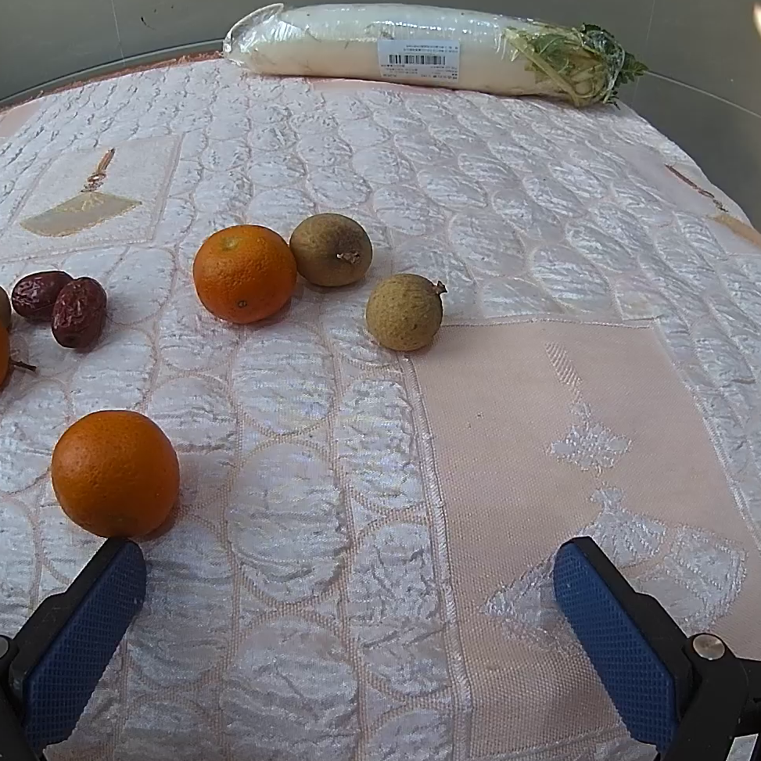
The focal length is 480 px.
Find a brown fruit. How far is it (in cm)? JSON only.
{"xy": [332, 249], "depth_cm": 15.4}
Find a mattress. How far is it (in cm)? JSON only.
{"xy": [285, 705], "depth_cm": 9.1}
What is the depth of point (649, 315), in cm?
16.1
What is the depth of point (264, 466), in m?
0.128
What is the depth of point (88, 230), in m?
0.203
